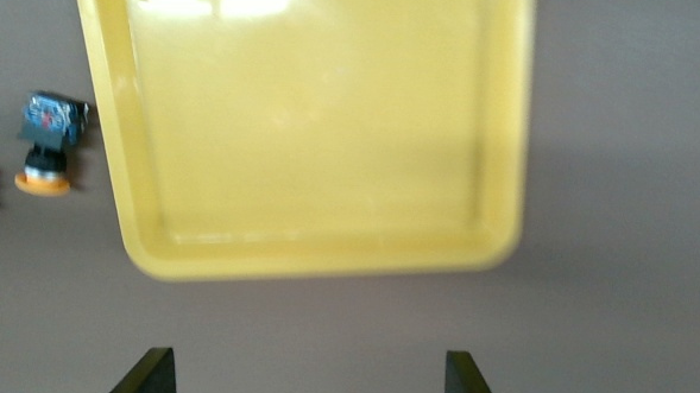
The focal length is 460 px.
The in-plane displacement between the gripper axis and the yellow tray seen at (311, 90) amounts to 0.015 m to the left and 0.118 m up.
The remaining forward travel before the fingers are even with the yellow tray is 0.233 m.
